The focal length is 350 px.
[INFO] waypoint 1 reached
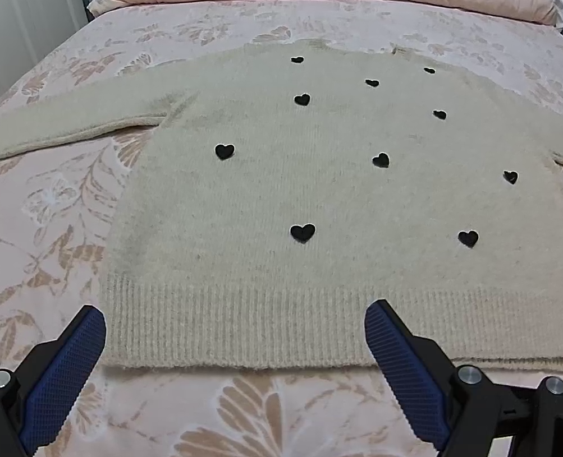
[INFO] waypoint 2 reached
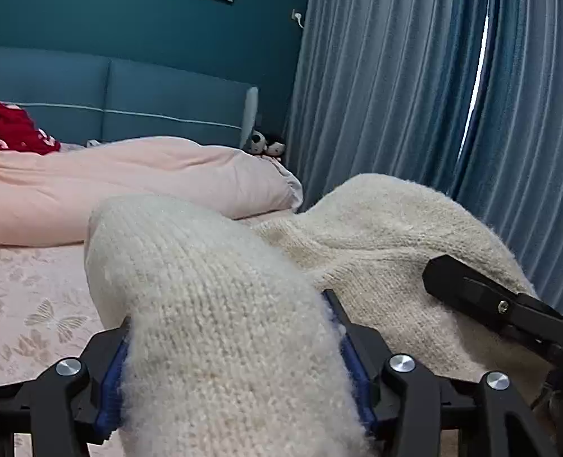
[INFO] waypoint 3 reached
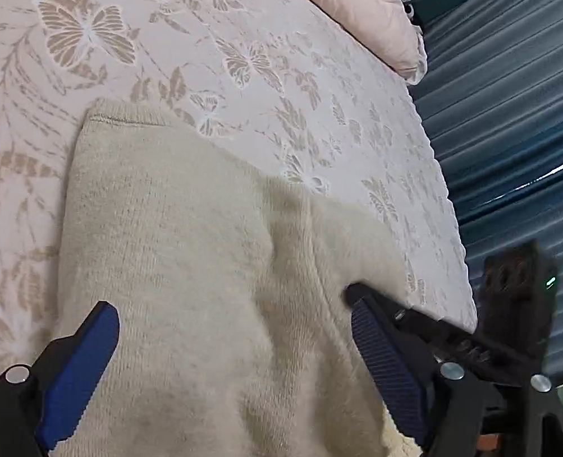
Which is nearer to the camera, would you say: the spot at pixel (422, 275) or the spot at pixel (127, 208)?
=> spot at pixel (127, 208)
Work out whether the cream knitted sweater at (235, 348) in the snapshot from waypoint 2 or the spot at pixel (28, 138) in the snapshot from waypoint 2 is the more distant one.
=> spot at pixel (28, 138) in the snapshot from waypoint 2
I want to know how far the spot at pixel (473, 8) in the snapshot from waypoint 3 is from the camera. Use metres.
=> 1.801
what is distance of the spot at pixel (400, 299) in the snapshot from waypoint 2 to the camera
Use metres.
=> 0.147
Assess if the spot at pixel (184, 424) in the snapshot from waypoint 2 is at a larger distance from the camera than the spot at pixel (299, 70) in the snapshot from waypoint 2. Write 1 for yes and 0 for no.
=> 0
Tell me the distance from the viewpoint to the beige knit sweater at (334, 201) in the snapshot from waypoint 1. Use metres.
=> 0.305
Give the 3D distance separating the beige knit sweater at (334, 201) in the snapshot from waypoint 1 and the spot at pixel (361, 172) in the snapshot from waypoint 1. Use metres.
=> 0.051
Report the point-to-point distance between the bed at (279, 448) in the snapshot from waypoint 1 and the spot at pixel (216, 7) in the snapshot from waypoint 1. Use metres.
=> 0.914
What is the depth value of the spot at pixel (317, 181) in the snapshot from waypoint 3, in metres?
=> 0.505
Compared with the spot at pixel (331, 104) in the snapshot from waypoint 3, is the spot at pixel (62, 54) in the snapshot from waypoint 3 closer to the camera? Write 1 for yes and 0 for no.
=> 1
